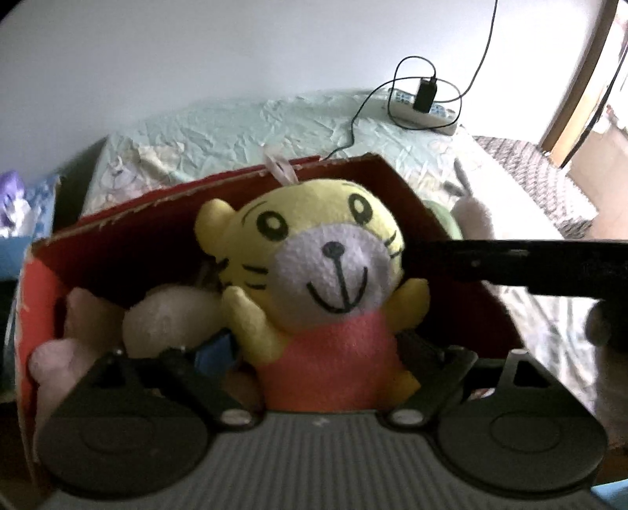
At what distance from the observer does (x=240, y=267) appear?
0.506 feet

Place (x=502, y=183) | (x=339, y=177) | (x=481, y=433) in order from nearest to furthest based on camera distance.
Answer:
(x=481, y=433)
(x=339, y=177)
(x=502, y=183)

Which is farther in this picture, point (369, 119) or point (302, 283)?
point (369, 119)

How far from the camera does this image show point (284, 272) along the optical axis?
145 millimetres

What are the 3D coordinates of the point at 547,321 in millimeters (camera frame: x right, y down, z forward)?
(306, 82, 309)

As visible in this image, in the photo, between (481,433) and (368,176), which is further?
(368,176)

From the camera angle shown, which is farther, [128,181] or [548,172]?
[548,172]

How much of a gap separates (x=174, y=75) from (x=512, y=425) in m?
0.619

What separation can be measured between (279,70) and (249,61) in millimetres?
69

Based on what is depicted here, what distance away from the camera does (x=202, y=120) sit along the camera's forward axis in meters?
0.466

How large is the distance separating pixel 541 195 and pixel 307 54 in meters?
0.811

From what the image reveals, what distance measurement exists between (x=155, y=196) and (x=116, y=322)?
0.092m

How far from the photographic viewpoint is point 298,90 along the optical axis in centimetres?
55.2

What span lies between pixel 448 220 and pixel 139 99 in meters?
0.566

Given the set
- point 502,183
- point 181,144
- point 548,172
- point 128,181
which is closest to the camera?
point 128,181

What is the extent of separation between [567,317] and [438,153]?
0.370 meters

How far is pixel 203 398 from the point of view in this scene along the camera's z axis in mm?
66

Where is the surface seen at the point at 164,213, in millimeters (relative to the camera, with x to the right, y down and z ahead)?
(-107, -32, 174)

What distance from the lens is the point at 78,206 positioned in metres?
0.459

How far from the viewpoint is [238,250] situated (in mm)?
156

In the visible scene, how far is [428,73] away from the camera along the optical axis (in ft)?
2.015

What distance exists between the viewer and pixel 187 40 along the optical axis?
0.367 metres

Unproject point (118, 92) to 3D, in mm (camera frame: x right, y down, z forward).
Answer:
(-385, -317, 377)
